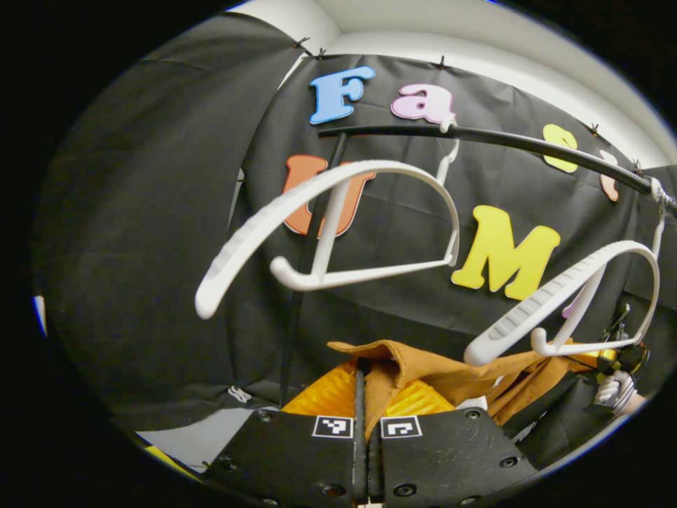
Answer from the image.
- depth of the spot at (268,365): 0.930 metres.
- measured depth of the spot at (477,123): 0.528 metres.
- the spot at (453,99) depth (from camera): 0.538 metres.
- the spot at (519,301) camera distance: 0.546 metres.
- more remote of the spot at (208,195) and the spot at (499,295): The spot at (208,195).
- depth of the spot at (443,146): 0.577 metres.
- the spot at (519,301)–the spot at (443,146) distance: 0.618 metres.
